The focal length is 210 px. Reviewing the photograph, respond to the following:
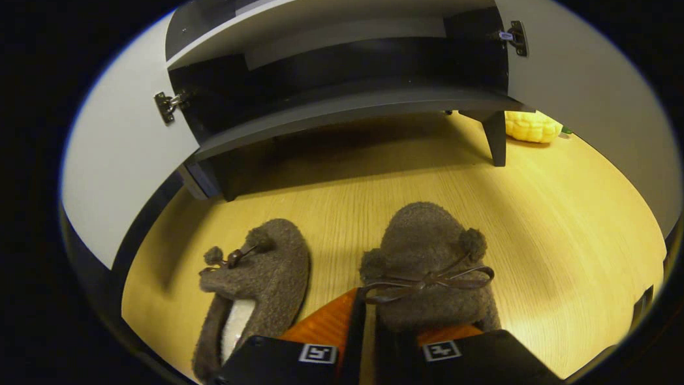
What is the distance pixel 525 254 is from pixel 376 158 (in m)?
0.281

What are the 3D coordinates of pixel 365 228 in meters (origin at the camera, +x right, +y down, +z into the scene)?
(0.026, 0.048, 0.238)

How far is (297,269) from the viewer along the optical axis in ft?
0.598

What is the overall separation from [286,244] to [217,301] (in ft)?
0.327

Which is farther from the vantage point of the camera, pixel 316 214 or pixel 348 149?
pixel 348 149

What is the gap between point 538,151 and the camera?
26.2 centimetres

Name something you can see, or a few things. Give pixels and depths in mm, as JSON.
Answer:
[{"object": "cabinet", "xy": [344, 104], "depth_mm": 248}]

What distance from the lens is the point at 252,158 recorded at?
0.451 metres

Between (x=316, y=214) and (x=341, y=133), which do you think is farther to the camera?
(x=341, y=133)

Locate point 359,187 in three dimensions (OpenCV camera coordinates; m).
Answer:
(0.026, -0.008, 0.300)

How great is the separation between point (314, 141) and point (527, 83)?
434mm

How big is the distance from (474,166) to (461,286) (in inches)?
10.08

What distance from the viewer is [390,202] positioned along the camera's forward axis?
0.857 feet

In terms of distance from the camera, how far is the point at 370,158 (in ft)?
1.173

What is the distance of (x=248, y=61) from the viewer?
0.402 m

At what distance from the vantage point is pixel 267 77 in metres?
0.448

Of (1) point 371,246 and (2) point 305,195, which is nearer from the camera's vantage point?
(1) point 371,246

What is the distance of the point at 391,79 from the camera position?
0.353m
